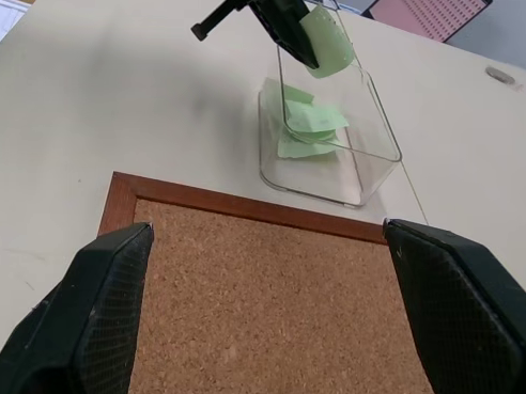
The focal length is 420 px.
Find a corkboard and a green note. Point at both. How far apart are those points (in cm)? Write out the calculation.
Corkboard: at (277, 343), depth ≈ 22.7 cm
Green note: at (334, 51), depth ≈ 31.7 cm
Offset in the image plane ≈ 19.7 cm
Depth offset = 31.7 − 22.7 = 9.0 cm
Distance = √(offset in the image plane² + depth offset²) = √(19.7² + 9.0²) = 21.7 cm
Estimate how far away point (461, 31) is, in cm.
99.2
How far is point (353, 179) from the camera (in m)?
0.372
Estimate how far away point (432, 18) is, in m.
1.085
